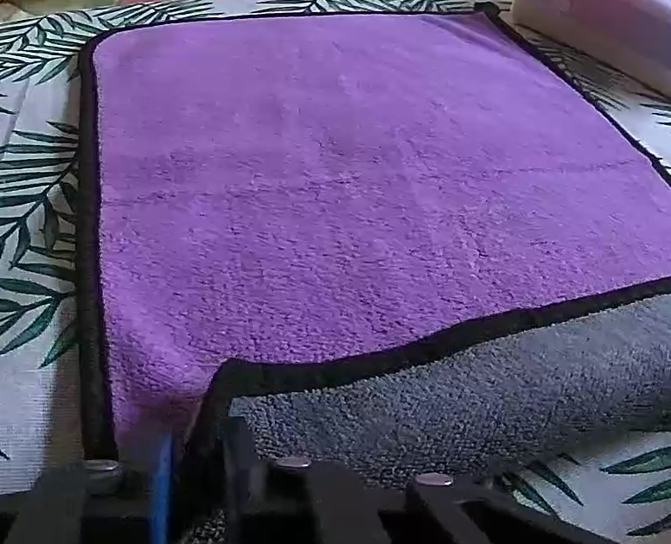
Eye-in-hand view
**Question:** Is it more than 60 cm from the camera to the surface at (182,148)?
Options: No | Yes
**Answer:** No

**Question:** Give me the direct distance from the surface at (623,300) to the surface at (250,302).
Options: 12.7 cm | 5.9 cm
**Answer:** 12.7 cm

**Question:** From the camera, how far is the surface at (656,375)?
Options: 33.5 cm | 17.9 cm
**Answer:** 17.9 cm

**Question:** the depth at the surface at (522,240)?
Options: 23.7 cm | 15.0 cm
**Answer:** 23.7 cm

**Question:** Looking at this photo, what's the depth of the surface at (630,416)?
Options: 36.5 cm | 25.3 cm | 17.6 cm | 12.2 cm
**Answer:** 17.6 cm

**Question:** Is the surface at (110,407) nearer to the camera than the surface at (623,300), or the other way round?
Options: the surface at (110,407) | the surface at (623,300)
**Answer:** the surface at (110,407)

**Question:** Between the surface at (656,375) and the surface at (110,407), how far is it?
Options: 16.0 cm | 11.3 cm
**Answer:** 16.0 cm

